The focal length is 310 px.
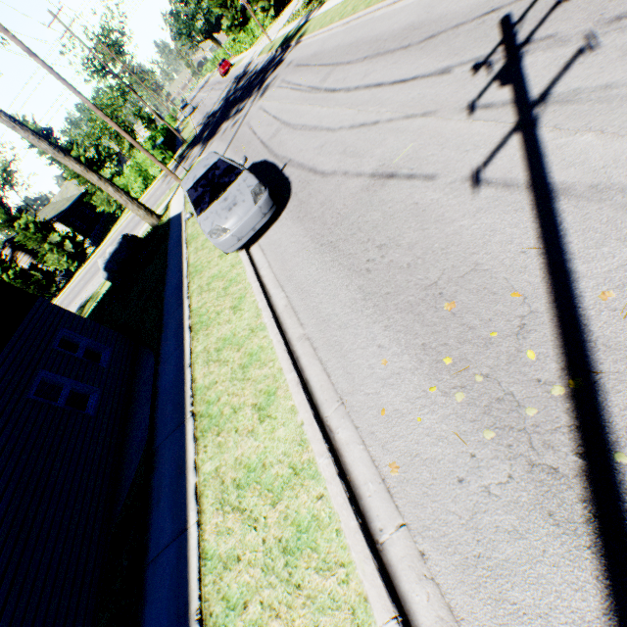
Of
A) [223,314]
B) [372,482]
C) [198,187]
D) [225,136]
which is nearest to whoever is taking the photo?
[372,482]

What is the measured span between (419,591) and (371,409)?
1.50 meters

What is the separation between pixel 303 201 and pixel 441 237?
4063mm

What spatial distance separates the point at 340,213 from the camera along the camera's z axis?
593 cm

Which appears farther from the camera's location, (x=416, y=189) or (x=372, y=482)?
(x=416, y=189)

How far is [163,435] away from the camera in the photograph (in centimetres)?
570

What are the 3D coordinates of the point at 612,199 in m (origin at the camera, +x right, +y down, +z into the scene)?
(2.79, -1.06, 2.92)

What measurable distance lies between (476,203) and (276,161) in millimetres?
7734

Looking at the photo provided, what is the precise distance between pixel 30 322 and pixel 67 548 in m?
6.54

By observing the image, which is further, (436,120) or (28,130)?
(28,130)

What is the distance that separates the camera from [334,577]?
2.70 meters

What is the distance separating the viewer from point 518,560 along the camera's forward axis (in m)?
2.13

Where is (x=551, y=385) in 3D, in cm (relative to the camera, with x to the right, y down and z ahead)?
(190, 58, 251)

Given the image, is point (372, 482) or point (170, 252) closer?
point (372, 482)

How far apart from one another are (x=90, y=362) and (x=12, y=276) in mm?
32957

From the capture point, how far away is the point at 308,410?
383 cm

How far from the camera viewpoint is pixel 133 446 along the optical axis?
28.0ft

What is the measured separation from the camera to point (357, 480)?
3.13 metres

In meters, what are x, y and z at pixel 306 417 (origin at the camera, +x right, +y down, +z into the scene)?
(-0.09, 1.26, 3.79)

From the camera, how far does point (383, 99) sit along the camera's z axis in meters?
7.28

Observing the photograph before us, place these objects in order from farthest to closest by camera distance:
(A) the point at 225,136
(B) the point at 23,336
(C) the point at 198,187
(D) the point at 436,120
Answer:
(A) the point at 225,136
(B) the point at 23,336
(C) the point at 198,187
(D) the point at 436,120

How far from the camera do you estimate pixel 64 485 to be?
283 inches

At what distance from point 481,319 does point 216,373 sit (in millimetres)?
4343
